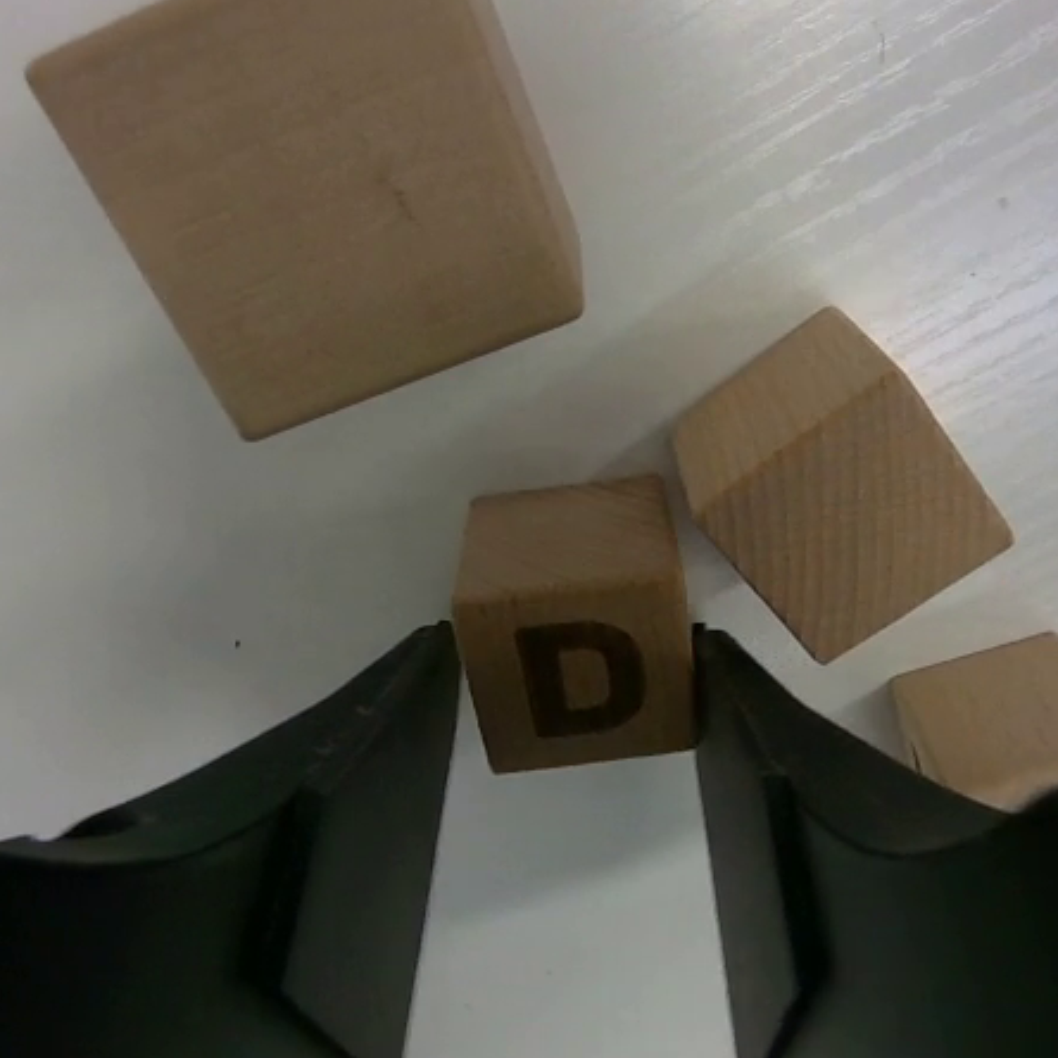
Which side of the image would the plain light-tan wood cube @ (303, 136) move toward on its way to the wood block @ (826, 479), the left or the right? right
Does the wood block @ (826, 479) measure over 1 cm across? yes
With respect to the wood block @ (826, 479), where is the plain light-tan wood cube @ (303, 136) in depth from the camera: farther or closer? closer
